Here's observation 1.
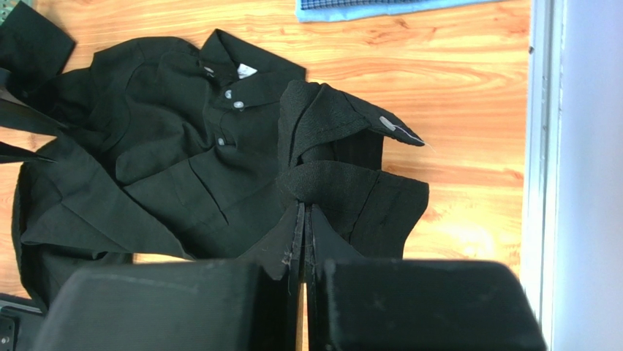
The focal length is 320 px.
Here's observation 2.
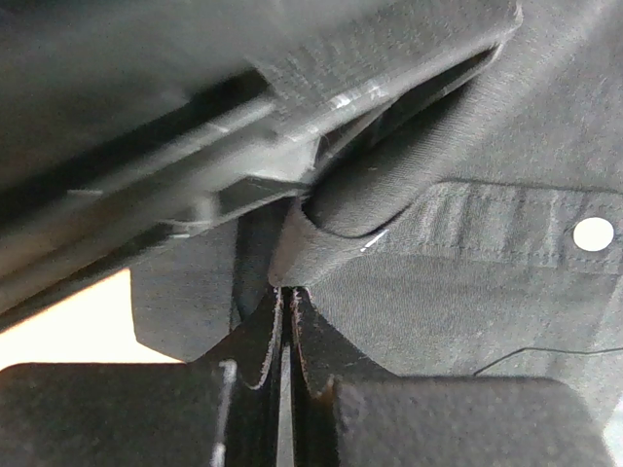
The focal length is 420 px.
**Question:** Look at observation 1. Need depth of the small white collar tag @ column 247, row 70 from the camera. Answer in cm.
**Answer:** 44.7 centimetres

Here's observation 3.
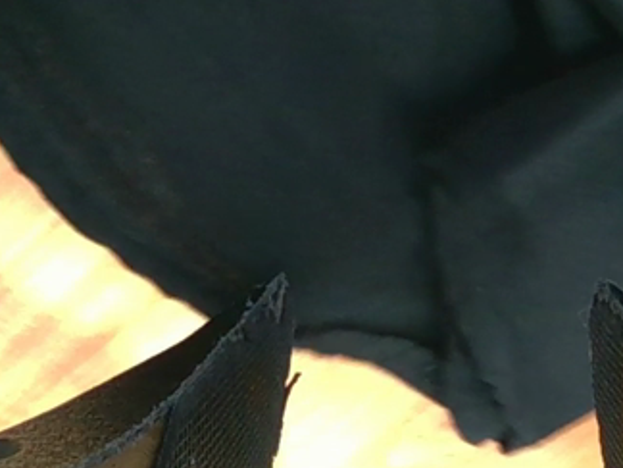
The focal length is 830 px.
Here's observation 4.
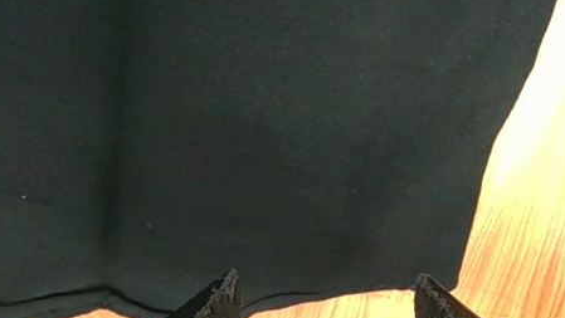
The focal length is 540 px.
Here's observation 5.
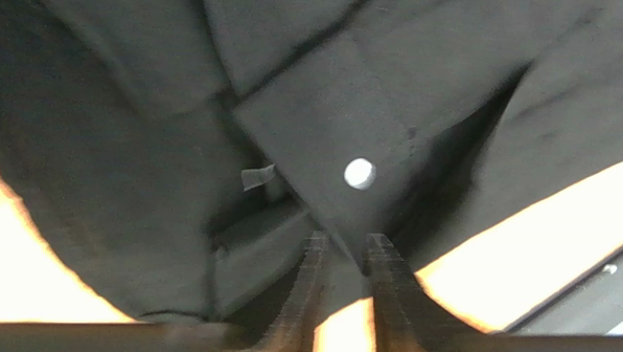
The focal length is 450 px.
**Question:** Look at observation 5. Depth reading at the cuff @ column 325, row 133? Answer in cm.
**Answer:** 18.6 centimetres

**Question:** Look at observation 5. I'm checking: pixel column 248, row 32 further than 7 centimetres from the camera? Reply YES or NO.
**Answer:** YES

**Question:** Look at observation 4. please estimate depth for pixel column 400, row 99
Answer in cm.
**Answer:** 15.0 centimetres

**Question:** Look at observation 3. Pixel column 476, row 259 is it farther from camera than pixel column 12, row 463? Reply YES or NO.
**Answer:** YES

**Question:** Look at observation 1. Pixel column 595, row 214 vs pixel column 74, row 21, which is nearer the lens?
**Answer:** pixel column 595, row 214

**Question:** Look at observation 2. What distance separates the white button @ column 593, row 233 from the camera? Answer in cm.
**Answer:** 17.5 centimetres

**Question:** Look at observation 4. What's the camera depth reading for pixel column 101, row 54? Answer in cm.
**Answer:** 14.2 centimetres

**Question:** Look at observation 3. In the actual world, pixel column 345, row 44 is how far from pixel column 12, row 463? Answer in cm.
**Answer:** 8.2 centimetres

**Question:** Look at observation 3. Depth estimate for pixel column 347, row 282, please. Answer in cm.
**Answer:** 16.8 centimetres

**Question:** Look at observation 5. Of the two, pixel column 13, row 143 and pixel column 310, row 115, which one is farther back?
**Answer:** pixel column 310, row 115

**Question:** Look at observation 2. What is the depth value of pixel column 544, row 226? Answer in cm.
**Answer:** 17.1 centimetres

